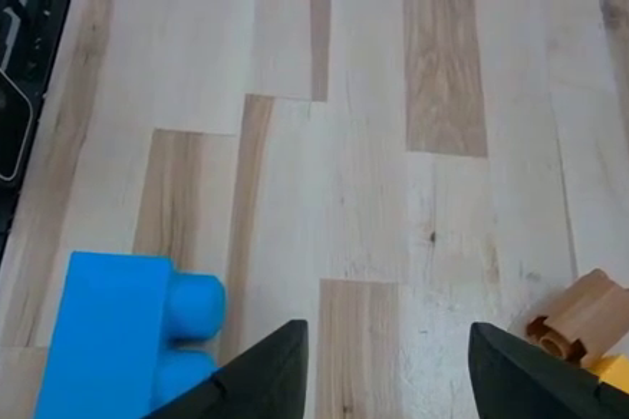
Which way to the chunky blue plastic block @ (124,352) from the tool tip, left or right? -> left
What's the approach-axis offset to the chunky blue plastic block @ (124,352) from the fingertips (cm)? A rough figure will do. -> approx. 5 cm
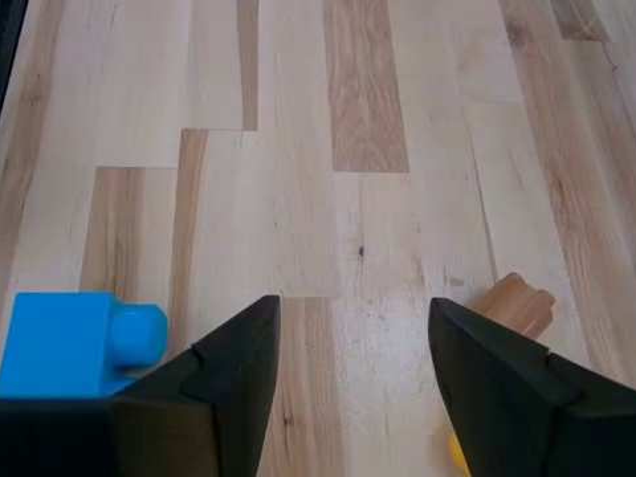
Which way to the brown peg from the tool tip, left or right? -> right
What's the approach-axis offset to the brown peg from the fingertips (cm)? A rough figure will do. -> approx. 9 cm
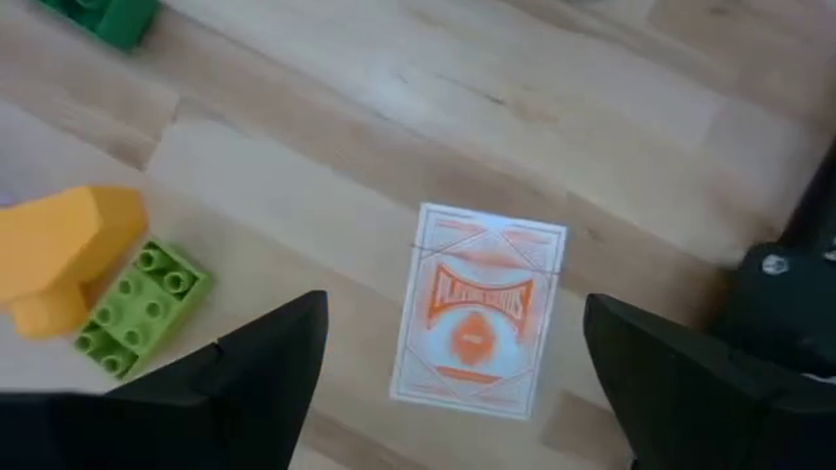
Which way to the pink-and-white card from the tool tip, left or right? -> right
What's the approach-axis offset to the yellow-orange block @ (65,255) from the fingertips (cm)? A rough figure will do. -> approx. 7 cm
